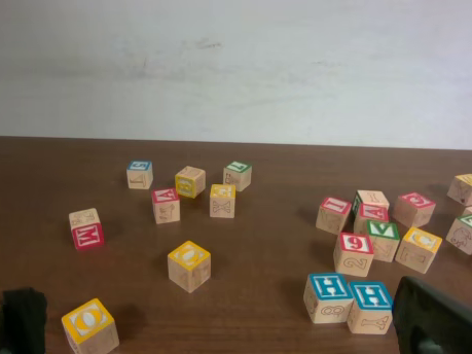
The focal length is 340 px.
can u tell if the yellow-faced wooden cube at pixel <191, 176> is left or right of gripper Pretty sure it's left.
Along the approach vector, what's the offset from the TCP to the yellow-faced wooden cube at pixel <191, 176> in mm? About 341 mm, forward only.
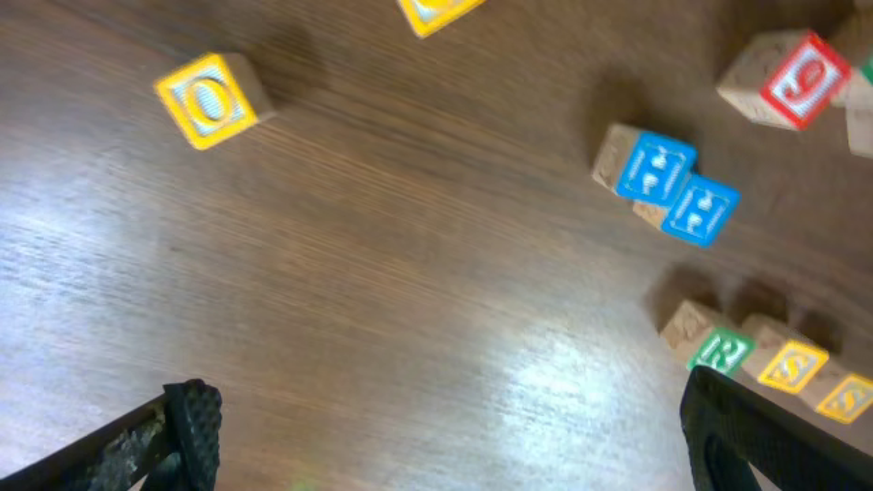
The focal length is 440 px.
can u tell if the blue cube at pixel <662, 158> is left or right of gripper Pretty sure it's right.
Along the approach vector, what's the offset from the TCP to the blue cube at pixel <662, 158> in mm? About 130 mm, forward only.
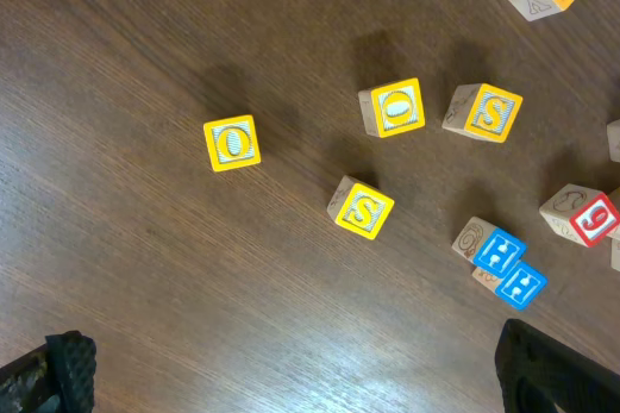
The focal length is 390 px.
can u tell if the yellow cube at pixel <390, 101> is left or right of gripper Pretty sure it's right.
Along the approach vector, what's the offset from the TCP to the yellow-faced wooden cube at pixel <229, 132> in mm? About 161 mm, forward only.
